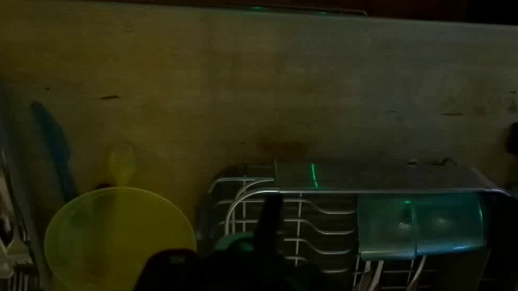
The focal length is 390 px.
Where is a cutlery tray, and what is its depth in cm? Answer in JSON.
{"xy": [3, 135], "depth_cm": 42.2}
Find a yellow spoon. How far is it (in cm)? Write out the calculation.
Pixel: (122, 162)
Endpoints: (121, 142), (121, 186)
Size in pixels = 186 − 142 = 44 px
Real size ≈ 5.8 cm
Depth = focal length × real size ÷ size in pixels = 390 × 5.8 ÷ 44 = 51.4 cm
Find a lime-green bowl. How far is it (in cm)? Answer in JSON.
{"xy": [117, 243], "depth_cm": 54.0}
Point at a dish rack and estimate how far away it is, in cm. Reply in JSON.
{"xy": [384, 178], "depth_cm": 48.1}
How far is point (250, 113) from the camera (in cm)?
49.3
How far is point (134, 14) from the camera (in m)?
0.431
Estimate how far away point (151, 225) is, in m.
0.537
